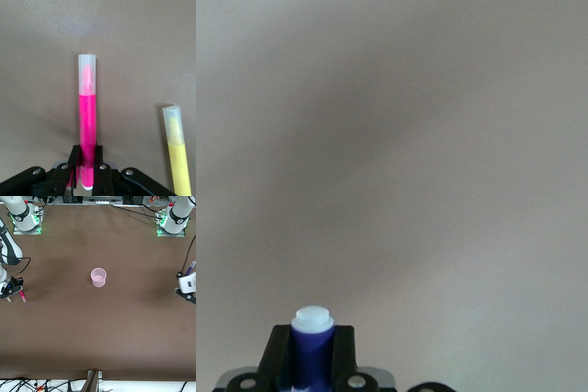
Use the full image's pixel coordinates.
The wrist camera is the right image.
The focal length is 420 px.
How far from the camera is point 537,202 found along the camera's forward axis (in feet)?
1.414

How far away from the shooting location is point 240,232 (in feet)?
1.201

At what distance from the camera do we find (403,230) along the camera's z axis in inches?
16.07

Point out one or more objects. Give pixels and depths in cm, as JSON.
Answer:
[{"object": "dark purple pen", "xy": [310, 381], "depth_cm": 14.3}]

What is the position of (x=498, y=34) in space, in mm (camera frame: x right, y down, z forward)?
(84, -129, 345)

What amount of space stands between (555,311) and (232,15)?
1.503 ft

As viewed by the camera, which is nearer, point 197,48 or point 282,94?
point 197,48

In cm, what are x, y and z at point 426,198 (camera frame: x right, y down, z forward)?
(3.1, 0.2, 39.8)

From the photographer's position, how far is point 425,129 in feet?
1.202

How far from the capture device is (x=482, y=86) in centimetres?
36.1

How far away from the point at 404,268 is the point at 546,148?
0.574ft

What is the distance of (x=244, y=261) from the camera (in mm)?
381

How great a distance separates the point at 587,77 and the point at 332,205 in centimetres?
24.7

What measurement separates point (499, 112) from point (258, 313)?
299mm

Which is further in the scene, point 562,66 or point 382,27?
point 562,66

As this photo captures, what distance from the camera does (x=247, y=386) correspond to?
0.367 ft

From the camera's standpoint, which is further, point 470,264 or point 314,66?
point 470,264

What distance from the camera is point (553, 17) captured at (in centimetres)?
35.0
